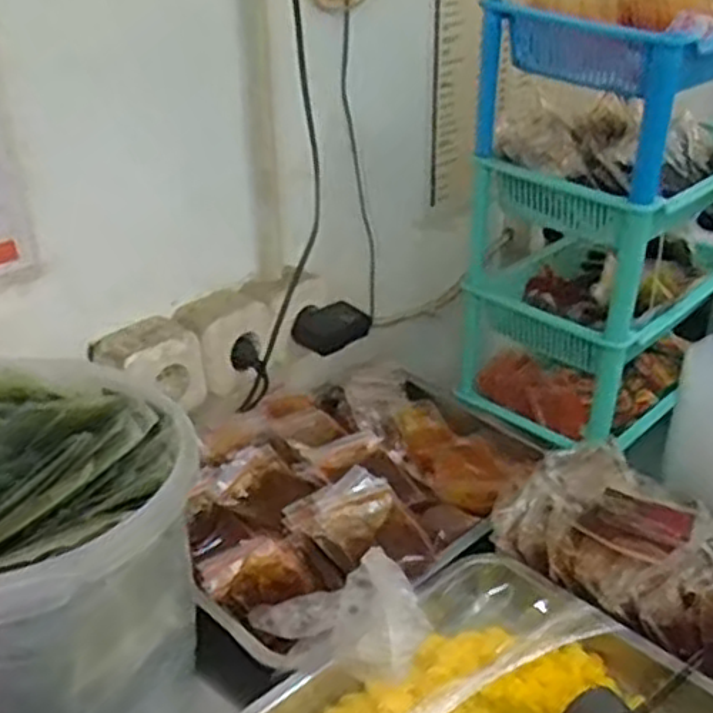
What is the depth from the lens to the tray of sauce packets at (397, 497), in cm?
85.8
